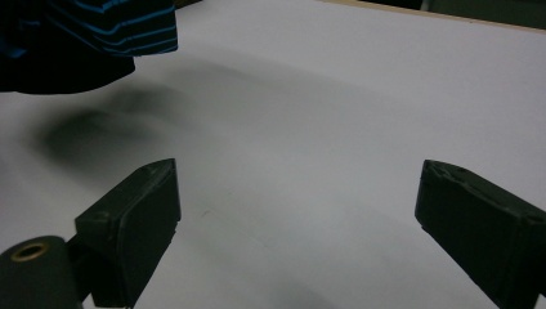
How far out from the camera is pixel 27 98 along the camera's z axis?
10.28 inches

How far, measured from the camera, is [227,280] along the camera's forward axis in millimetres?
139

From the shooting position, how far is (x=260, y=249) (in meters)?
0.150

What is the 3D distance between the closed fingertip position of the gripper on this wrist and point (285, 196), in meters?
0.064

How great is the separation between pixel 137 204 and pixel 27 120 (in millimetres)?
250

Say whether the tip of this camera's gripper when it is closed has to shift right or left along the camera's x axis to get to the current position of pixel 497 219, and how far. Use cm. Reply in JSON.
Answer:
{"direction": "right", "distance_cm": 4.4}

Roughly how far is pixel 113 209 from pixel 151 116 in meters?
0.190

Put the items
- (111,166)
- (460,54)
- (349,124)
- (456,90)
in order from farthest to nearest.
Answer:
1. (460,54)
2. (456,90)
3. (349,124)
4. (111,166)

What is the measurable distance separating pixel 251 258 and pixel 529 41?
377 mm

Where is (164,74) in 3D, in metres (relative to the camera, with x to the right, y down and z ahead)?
(-0.111, -0.081, 0.285)

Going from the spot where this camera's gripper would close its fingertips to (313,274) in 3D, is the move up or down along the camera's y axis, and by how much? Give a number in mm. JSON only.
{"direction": "down", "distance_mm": 54}

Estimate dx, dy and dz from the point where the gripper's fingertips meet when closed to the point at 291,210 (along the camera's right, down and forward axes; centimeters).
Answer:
(0.3, 2.7, 5.4)

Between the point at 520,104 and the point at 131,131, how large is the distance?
1.044 feet

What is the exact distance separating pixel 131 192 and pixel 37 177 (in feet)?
0.576

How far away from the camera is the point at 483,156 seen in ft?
0.628

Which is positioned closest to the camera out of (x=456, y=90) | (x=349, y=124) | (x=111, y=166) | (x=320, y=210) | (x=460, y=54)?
(x=320, y=210)

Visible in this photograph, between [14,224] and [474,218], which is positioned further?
[14,224]

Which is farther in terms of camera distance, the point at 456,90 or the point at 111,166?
the point at 456,90

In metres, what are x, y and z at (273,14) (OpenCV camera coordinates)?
(0.002, -0.197, 0.396)

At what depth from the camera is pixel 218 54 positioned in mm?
312

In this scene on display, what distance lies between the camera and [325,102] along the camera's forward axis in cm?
24.1

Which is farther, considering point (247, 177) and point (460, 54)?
point (460, 54)

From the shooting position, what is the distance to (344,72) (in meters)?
0.274

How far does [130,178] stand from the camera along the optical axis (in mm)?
78

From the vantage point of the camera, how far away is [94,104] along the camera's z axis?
251 mm

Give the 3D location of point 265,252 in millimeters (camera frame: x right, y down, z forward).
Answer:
(-4, 53, 148)

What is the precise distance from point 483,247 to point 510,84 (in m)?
0.258
